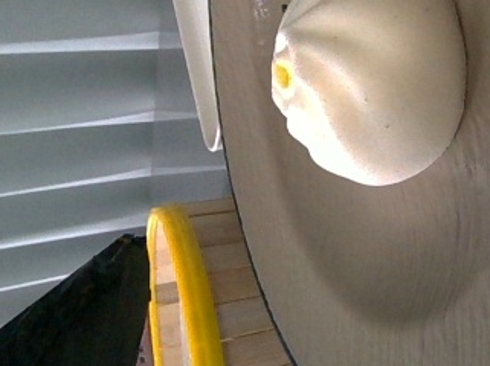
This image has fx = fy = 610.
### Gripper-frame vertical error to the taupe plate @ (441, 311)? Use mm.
34 down

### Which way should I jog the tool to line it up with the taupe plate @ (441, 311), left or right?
right

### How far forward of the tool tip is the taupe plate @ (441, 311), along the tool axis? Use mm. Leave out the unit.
18

